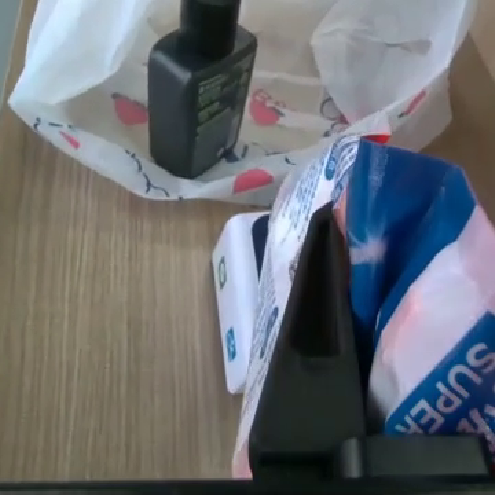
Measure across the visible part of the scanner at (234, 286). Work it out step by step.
Real size ≈ 9.0 cm
Endpoints: (224, 372), (243, 215)
Size in the image = √((243 - 224)² + (372 - 215)²) = 158 px
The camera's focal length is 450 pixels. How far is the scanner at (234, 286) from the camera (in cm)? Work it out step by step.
Distance = focal length · real size / size in the image = 450 · 9.0 / 158 = 25.6 cm
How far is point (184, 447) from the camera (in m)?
0.239
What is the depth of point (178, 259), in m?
0.291
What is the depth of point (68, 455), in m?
0.223
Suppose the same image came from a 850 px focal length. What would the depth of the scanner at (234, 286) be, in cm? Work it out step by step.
Distance = focal length · real size / size in the image = 850 · 9.0 / 158 = 48.4 cm
